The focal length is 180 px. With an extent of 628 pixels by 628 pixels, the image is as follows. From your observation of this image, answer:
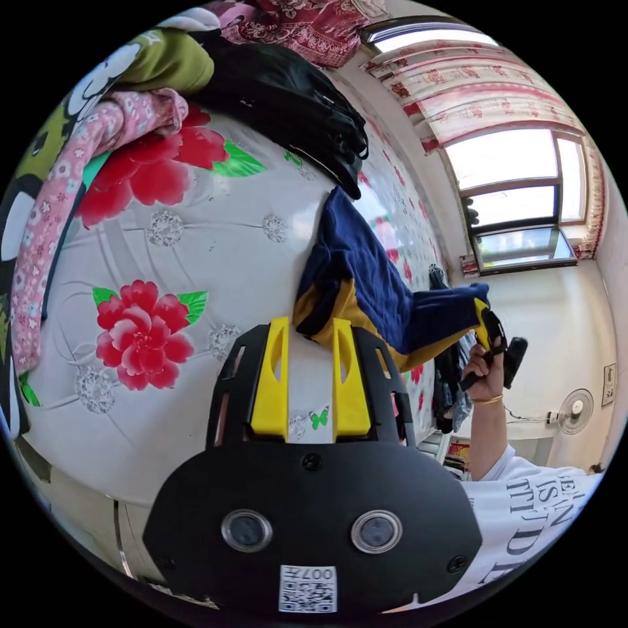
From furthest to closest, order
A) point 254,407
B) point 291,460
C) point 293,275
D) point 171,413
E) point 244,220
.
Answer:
point 293,275 > point 244,220 > point 171,413 > point 254,407 > point 291,460

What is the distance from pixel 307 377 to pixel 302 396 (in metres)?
0.022

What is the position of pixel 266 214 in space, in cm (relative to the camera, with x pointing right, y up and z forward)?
(-5.5, 11.5, 17.7)

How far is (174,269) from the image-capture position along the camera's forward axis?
0.372ft

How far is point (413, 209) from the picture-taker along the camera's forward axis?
826 mm

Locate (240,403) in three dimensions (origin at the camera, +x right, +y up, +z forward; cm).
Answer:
(-3.1, -3.4, 6.7)

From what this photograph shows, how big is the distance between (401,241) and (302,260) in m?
0.480

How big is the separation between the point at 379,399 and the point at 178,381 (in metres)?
0.134

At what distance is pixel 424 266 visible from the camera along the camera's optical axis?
2.517 ft

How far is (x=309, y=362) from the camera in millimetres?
204

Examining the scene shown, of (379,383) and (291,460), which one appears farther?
(379,383)

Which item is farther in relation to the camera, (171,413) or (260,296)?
(260,296)

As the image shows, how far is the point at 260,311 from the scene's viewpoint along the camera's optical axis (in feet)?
0.549

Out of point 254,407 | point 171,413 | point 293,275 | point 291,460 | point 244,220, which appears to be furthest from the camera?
point 293,275

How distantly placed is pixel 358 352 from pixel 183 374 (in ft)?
0.408

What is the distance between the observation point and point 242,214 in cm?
15.6

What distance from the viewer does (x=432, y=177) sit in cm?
111.4

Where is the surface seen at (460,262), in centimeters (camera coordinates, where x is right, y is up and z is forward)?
(175.7, 70.2, 177.3)

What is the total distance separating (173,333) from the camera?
0.363 ft

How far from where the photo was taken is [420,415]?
56.6 cm

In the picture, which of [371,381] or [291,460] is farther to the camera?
[371,381]

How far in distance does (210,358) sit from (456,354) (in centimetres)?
102.6

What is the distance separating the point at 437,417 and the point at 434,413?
0.346 feet
